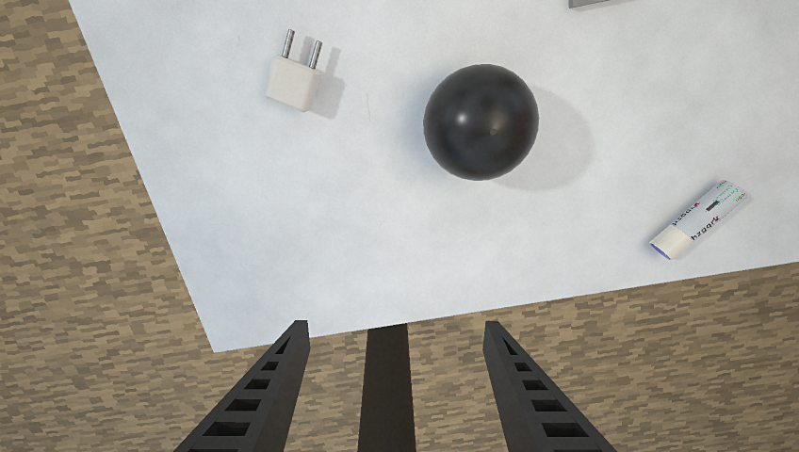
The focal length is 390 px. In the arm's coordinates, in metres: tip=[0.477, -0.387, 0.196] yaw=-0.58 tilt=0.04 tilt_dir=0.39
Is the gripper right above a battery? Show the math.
Battery: at (698, 218)
Going straight down, the gripper lands at: (392, 193)
Gap right in the picture ≈ 0.237 m
Gap up in the picture ≈ -0.015 m
Picture right, in the arm's axes = (cos(yaw), sin(yaw)) = (cos(-0.58), sin(-0.58)) = (0.836, -0.548)
Picture up, in the arm's axes = (-sin(yaw), cos(yaw)) = (0.548, 0.836)
Move = gap right · picture right + gap up · picture up = 0.237 · (0.836, -0.548) + (-0.015) · (0.548, 0.836) = (0.190, -0.142) m
Goal = tip + move = (0.477, -0.387) + (0.190, -0.142) = (0.667, -0.529) m
Length of the move = √(0.190² + (-0.142)²) = 0.237 m
Lined up (within 0.02 m)? 0.237 ≥ 0.02, so no
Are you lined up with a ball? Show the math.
Ball: at (481, 121)
Going straight down, the gripper lands at: (392, 193)
Gap right in the picture ≈ 0.048 m
Gap up in the picture ≈ 0.063 m
Picture right, in the arm's axes = (cos(yaw), sin(yaw)) = (cos(-0.58), sin(-0.58)) = (0.836, -0.548)
Picture up, in the arm's axes = (-sin(yaw), cos(yaw)) = (0.548, 0.836)
Move = gap right · picture right + gap up · picture up = 0.048 · (0.836, -0.548) + 0.063 · (0.548, 0.836) = (0.075, 0.026) m
Goal = tip + move = (0.477, -0.387) + (0.075, 0.026) = (0.552, -0.361) m
Length of the move = √(0.075² + 0.026²) = 0.079 m
Lined up (within 0.02 m)? 0.079 ≥ 0.02, so no
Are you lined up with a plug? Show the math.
Plug: at (293, 78)
Going straight down, the gripper lands at: (392, 193)
Gap right in the picture ≈ -0.066 m
Gap up in the picture ≈ 0.085 m
Picture right, in the arm's axes = (cos(yaw), sin(yaw)) = (cos(-0.58), sin(-0.58)) = (0.836, -0.548)
Picture up, in the arm's axes = (-sin(yaw), cos(yaw)) = (0.548, 0.836)
Move = gap right · picture right + gap up · picture up = -0.066 · (0.836, -0.548) + 0.085 · (0.548, 0.836) = (-0.009, 0.107) m
Goal = tip + move = (0.477, -0.387) + (-0.009, 0.107) = (0.468, -0.280) m
Length of the move = √((-0.009)² + 0.107²) = 0.107 m
Lined up (within 0.02 m)? 0.107 ≥ 0.02, so no
